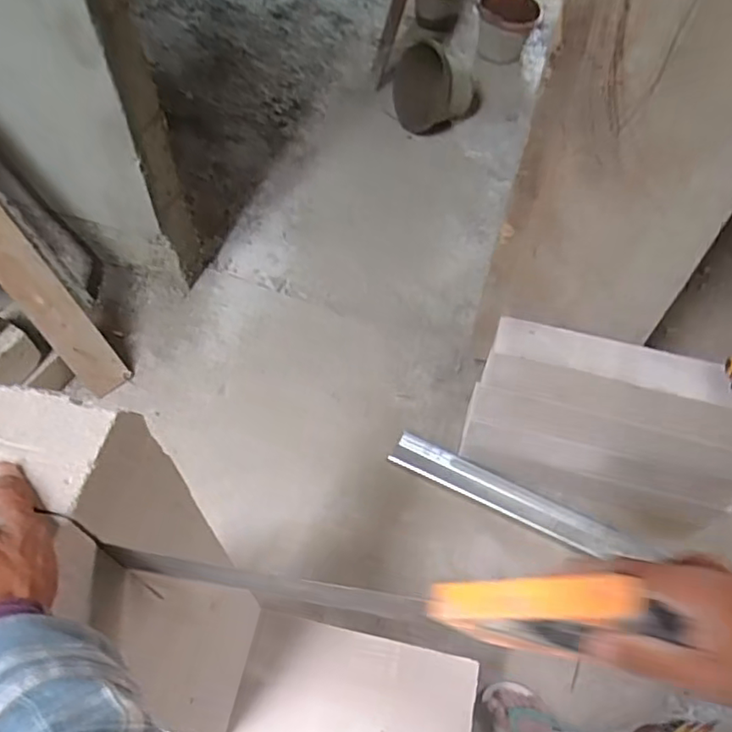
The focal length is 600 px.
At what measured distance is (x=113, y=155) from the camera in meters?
1.358

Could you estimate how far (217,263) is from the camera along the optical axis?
178.5 cm

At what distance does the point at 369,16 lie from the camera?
2.437 metres

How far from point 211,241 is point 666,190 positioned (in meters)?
1.233

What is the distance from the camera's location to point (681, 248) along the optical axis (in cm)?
109.5

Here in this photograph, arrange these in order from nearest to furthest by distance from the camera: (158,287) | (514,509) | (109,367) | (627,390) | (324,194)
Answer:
(627,390) → (514,509) → (109,367) → (158,287) → (324,194)

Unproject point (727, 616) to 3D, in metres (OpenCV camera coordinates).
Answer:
(0.180, 0.125, 0.282)

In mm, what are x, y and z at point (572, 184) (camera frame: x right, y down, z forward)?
(337, -289, 1019)

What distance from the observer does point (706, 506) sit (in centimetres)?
126.7

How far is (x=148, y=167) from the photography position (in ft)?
4.480

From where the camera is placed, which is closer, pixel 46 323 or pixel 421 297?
pixel 46 323

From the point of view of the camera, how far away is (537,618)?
0.303m

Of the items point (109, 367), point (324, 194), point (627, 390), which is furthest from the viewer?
point (324, 194)

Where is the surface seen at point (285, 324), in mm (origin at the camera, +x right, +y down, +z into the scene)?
(-213, -102, 1654)

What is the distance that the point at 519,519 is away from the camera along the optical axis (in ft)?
4.332

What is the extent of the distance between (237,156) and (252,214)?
0.227m

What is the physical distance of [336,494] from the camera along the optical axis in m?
1.452

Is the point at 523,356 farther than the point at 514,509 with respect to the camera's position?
No

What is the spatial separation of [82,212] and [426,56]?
45.55 inches

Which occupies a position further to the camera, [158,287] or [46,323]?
[158,287]

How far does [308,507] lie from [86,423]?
1057mm

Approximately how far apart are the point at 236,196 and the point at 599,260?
1.174 m

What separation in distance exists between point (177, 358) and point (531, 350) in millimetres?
910
